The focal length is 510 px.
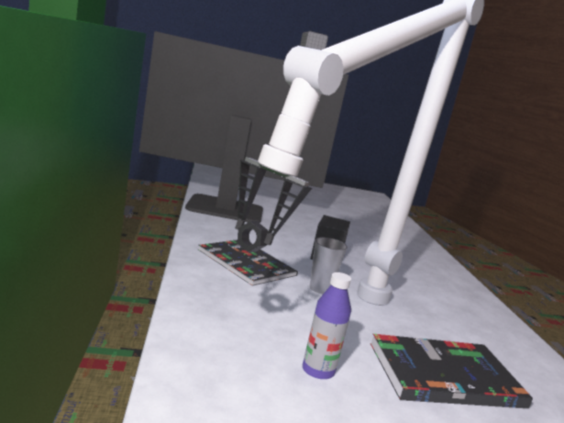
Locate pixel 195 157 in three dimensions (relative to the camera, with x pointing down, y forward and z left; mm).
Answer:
(-156, 1478, 248)

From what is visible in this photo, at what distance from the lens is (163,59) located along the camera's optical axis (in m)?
1.402

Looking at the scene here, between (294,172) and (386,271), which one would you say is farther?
(386,271)

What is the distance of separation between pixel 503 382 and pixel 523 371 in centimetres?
12.2

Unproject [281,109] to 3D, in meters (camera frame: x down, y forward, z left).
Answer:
(-0.288, 1.436, 0.002)

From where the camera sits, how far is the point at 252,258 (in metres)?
1.171

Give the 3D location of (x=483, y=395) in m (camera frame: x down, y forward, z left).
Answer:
(0.292, 0.793, -0.320)

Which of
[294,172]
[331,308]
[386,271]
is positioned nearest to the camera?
[294,172]

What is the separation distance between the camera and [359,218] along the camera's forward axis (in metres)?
1.721

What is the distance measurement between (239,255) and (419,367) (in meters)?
0.494

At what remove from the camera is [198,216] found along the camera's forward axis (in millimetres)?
1418

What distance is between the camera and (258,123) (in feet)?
4.749

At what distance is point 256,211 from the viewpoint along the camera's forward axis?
1532 mm

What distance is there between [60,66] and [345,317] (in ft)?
2.324

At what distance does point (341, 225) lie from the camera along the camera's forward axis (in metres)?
1.273

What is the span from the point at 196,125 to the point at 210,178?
410mm

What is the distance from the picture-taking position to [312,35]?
2.099 m

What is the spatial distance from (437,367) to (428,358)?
2.7cm

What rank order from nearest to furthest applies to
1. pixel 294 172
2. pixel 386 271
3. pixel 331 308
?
pixel 294 172, pixel 331 308, pixel 386 271

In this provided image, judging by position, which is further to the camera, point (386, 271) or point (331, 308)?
point (386, 271)

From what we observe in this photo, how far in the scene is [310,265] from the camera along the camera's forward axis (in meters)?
1.229

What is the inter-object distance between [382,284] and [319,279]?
139 millimetres
